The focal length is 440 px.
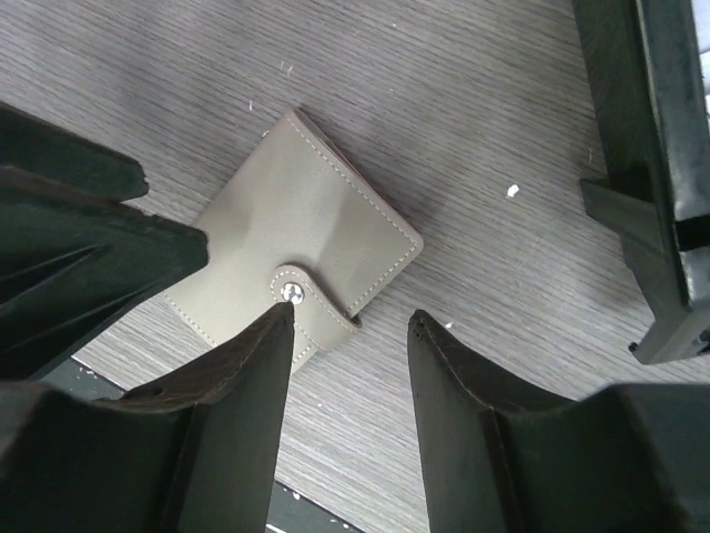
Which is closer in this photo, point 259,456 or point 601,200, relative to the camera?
point 259,456

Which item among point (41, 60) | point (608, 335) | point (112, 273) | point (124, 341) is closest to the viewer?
point (112, 273)

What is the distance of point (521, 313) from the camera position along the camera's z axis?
180mm

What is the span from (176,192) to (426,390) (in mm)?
153

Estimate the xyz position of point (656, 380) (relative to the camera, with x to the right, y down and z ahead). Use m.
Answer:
(0.121, 0.046, 0.173)

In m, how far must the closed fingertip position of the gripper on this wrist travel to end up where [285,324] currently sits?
0.023

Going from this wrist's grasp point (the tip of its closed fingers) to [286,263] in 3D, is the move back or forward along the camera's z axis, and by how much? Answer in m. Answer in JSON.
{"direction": "forward", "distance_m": 0.026}

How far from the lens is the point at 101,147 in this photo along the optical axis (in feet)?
0.550

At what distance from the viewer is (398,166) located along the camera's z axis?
0.176 meters

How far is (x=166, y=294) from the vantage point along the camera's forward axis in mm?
199

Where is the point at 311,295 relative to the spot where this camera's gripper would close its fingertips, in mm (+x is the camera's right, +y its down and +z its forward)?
(-16, -6, 28)

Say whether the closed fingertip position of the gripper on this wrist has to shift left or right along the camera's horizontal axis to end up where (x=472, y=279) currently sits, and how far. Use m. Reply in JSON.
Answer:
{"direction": "right", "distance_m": 0.051}

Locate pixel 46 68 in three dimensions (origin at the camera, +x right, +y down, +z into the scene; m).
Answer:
(-0.147, -0.094, 0.204)

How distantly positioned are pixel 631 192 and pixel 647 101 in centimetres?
2.9

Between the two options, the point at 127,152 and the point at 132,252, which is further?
the point at 127,152

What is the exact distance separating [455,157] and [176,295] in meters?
0.136

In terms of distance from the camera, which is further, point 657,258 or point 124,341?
point 124,341

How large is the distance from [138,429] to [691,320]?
0.113 m

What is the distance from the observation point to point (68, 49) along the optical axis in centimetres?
19.8

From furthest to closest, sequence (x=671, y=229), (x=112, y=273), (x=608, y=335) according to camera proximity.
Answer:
(x=608, y=335)
(x=112, y=273)
(x=671, y=229)

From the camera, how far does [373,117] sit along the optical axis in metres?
0.174

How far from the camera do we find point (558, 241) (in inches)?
6.64

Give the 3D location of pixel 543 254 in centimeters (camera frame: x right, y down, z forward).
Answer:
(7.4, -0.4, 17.1)

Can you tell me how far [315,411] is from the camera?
21.7 cm

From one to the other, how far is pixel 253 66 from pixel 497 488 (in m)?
0.176

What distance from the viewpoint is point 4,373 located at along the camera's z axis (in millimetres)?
113

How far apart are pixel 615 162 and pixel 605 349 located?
0.078 metres
